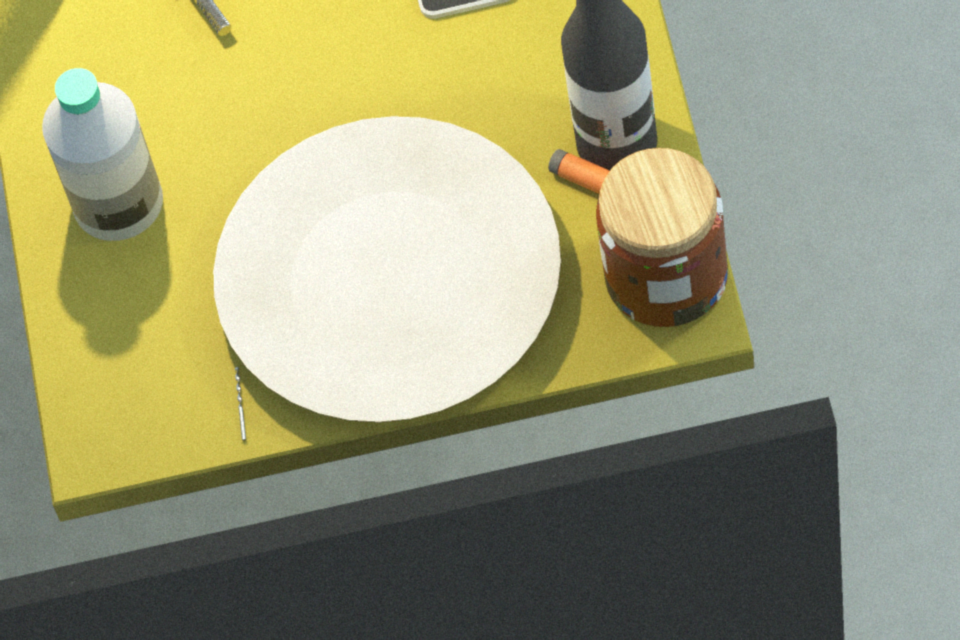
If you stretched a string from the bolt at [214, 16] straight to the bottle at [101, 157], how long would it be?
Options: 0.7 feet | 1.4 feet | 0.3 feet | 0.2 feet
0.7 feet
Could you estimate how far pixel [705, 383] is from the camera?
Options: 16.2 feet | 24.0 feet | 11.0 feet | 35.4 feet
11.0 feet
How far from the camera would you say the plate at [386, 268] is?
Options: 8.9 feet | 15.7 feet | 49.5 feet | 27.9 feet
8.9 feet
